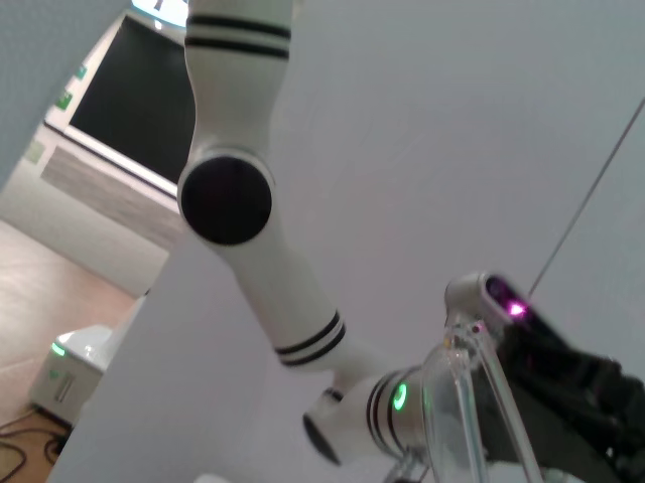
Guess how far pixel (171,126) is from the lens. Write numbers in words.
four hundred ninety centimetres
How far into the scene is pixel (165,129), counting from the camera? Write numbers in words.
four hundred ninety centimetres
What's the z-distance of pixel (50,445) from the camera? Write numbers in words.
one hundred ninety-two centimetres
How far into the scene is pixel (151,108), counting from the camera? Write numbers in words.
four hundred ninety-one centimetres
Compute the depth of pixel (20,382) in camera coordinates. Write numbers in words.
two hundred fourteen centimetres
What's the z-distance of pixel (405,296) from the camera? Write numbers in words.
seventy centimetres
